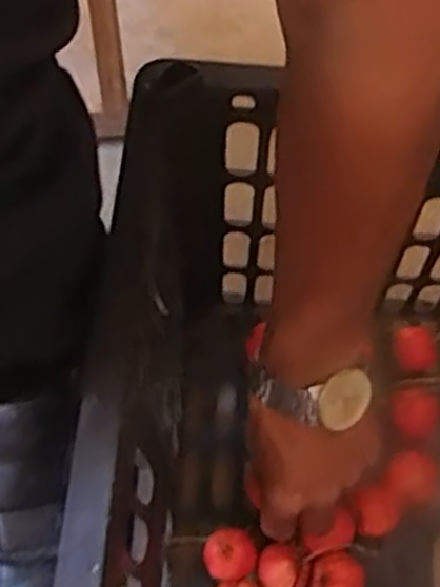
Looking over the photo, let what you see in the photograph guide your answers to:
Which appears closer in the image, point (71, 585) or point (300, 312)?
point (71, 585)

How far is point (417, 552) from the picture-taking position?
55.0cm

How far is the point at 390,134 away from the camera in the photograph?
28.5 centimetres

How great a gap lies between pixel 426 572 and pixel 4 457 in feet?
0.929

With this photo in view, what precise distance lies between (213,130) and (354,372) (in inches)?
6.14

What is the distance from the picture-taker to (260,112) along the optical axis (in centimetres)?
41.2

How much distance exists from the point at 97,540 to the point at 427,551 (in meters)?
0.313

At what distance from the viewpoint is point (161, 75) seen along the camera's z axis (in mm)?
391

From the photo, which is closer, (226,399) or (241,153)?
(241,153)

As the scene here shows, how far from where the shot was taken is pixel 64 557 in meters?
0.304

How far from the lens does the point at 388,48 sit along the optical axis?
25.8 centimetres

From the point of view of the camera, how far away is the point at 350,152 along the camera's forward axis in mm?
304

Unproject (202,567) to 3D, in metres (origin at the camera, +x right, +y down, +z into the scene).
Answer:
(-0.010, 0.171, 0.529)

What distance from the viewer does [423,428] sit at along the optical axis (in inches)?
22.18

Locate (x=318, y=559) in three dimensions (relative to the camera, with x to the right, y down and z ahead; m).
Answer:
(0.063, 0.168, 0.527)

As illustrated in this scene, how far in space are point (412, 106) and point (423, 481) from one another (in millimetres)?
330

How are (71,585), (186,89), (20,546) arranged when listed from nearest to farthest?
(71,585), (186,89), (20,546)

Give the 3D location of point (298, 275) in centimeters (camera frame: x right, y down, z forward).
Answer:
(3.7, -0.9, 38.2)

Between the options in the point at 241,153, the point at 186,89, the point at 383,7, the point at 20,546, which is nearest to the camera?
the point at 383,7

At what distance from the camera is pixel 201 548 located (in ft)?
1.752

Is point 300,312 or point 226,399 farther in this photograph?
point 226,399

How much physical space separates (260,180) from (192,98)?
83mm

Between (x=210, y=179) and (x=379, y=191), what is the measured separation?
0.163m
